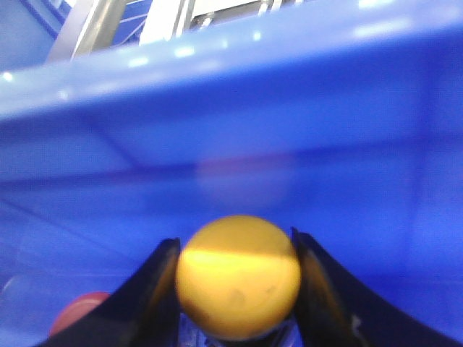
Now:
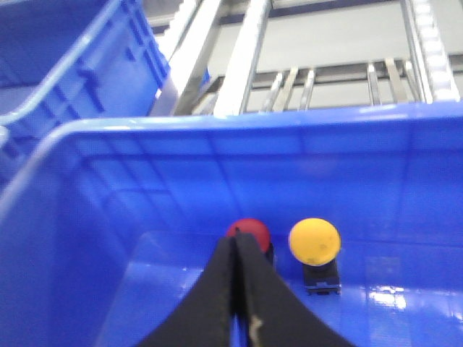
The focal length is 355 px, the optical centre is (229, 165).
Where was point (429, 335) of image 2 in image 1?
out of view
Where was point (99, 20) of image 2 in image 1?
out of view
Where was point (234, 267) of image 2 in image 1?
on the gripper
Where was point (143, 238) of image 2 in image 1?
[10, 283]
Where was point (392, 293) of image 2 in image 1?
out of view
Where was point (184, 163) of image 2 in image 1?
out of view
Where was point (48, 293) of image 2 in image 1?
out of view
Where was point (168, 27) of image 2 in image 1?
out of view
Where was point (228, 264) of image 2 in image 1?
on the gripper
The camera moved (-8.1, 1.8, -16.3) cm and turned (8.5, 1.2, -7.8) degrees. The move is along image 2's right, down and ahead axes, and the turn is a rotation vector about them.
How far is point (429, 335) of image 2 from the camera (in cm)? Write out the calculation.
Same point in image 1: out of view, so can't triangulate
Depth ≈ 28.6 cm
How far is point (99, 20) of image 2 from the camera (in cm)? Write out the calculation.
Same point in image 1: out of view, so can't triangulate
Depth ≈ 45.1 cm
